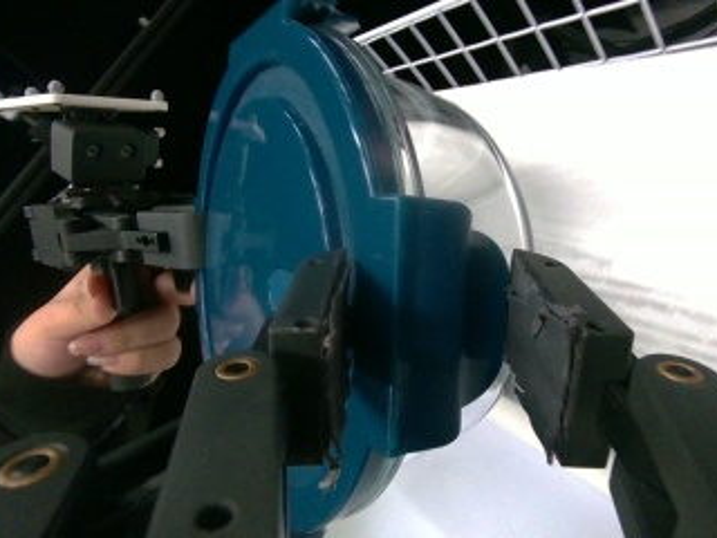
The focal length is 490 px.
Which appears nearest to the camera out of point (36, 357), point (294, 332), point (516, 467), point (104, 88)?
point (294, 332)

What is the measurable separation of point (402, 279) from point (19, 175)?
1126 millimetres

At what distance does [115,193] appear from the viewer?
0.259 metres

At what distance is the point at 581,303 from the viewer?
7.6 cm

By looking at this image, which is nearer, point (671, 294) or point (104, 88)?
point (671, 294)

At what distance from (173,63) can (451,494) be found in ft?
3.302

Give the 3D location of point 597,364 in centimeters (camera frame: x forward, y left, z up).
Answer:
(6.9, -3.5, -1.4)

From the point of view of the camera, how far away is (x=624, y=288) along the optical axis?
0.345 meters

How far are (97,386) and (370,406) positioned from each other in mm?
265

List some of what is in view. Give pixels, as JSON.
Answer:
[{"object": "lid", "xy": [276, 191]}]

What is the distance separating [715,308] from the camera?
29.4 cm

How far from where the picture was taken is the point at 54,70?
946 millimetres

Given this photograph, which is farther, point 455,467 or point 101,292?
point 455,467

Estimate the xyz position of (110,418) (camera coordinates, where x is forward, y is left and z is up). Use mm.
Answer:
(321, 160, -96)

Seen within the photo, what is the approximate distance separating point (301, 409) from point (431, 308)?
31mm

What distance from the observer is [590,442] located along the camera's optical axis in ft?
0.239

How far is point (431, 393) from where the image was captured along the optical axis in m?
0.091

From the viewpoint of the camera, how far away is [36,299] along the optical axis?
1058 mm
